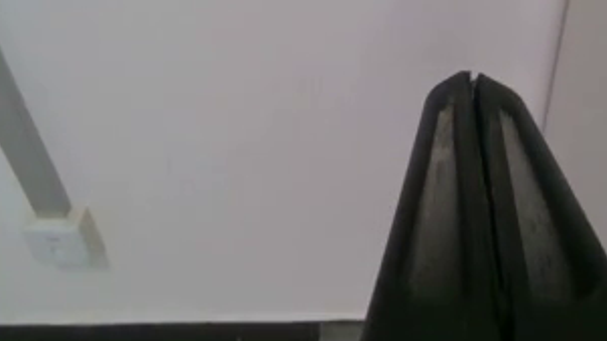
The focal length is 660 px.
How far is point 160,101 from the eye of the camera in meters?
0.65

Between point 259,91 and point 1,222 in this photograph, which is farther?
point 1,222

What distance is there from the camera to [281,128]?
654 mm

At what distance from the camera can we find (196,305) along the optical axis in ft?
2.87

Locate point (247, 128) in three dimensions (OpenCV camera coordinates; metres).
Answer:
(-0.052, -0.042, 0.658)

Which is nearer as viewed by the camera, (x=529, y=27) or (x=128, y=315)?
(x=529, y=27)

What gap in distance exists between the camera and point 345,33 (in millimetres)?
570

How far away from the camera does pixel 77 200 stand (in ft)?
2.46

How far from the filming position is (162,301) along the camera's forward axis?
0.87 m

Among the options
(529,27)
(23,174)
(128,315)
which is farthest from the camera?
(128,315)

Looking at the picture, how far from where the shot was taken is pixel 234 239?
77.7 cm

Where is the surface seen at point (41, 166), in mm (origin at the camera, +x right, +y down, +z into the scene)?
(-254, -6, 708)

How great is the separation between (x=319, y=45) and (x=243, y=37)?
0.07 m

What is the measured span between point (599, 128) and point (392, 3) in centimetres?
20.2

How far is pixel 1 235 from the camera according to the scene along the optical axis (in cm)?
80.5

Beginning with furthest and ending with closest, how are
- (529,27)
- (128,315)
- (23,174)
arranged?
(128,315) > (23,174) > (529,27)

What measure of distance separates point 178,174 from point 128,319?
28.2 centimetres

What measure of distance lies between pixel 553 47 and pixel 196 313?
56.0 cm

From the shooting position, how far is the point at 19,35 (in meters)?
0.61

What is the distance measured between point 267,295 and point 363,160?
0.26m

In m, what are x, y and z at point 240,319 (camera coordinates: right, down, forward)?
(-0.076, 0.189, 0.887)

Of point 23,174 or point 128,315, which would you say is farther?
point 128,315

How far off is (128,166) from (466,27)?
0.37 meters
